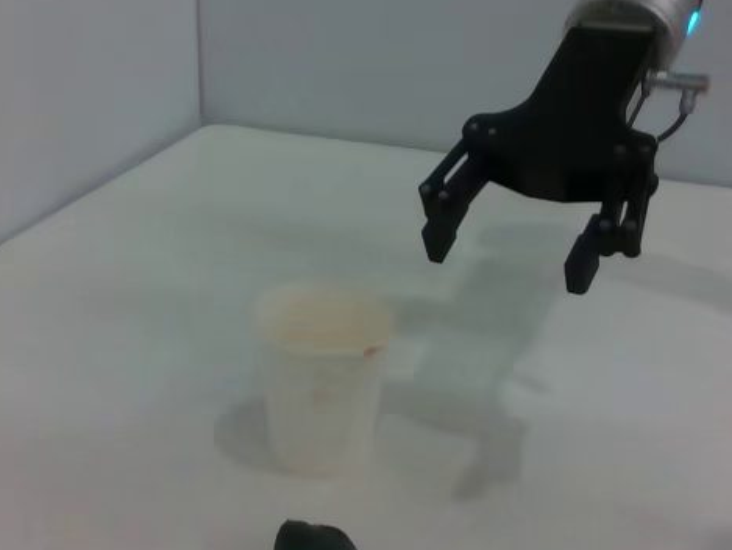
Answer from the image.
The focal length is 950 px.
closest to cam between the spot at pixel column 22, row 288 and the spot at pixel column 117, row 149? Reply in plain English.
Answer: That's the spot at pixel column 22, row 288.
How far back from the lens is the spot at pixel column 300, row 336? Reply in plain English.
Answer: It's about 48.3 cm away.
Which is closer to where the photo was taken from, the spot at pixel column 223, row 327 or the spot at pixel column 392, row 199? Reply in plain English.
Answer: The spot at pixel column 223, row 327 is closer to the camera.
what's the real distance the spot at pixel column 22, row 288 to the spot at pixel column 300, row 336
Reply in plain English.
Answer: roughly 25.8 cm
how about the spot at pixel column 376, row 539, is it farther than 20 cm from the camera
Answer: Yes
